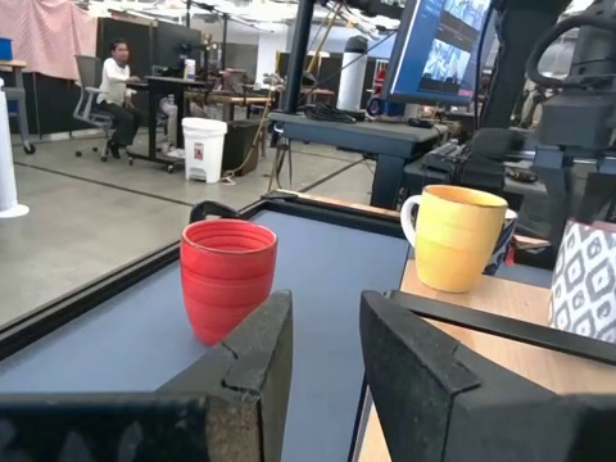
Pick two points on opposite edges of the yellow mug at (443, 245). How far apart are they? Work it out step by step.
Real size ≈ 12.3 cm
Endpoints: (432, 286), (460, 188)
Size in pixels = √((460 − 432)² + (286 − 188)²) = 102 px
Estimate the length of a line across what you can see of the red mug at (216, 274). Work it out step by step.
Real size ≈ 8.4 cm
Endpoints: (181, 269), (272, 282)
Size in pixels = √((272 − 181)² + (282 − 269)²) = 92 px
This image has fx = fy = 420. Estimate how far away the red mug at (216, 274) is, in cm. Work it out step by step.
Distance from the camera = focal length × real size / size in pixels = 420 × 8.4 / 92 = 38.3 cm
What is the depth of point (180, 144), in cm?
414.0
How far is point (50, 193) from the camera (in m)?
3.050
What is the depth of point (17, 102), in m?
3.726
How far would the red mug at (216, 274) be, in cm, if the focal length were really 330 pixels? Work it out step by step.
Distance from the camera = focal length × real size / size in pixels = 330 × 8.4 / 92 = 30.1 cm
